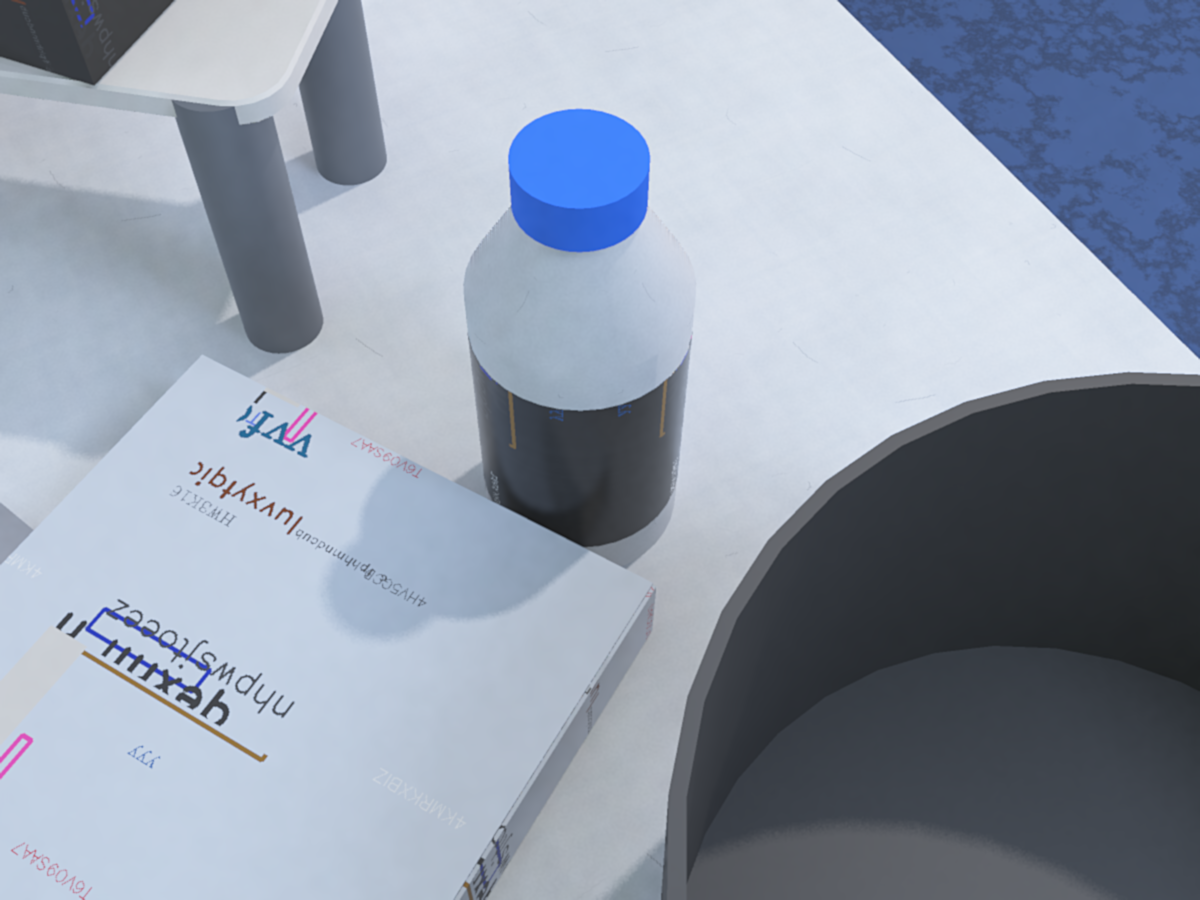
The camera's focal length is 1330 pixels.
Operator: Would you say the bottle seen at x=581, y=338 sits under 100 mm away from the camera? Return a boolean.
Robot: false
Operator: Hey, which is nearer the camera, the spot at pixel x=280, y=65 or the spot at pixel x=591, y=321?
Robot: spot at pixel x=591, y=321
Operator: Measure the straight-line distance from the spot at pixel x=633, y=720 to the spot at pixel x=1177, y=343. (in millimeters) Leave out the unit.
Robot: 216
Operator: How far apart are the bottle seen at x=581, y=338 and the spot at pixel x=180, y=882 in real space, point to point? (in millimeters) Leave out the unit.
Robot: 150
Operator: Determine whether the spot at pixel x=633, y=720 or the spot at pixel x=180, y=882 is closer to the camera.
Robot: spot at pixel x=180, y=882
Operator: Measure how far the spot at pixel x=1044, y=485 and the spot at pixel x=998, y=650 are from each other. (in millimeters) Leave out the unit.
Robot: 77
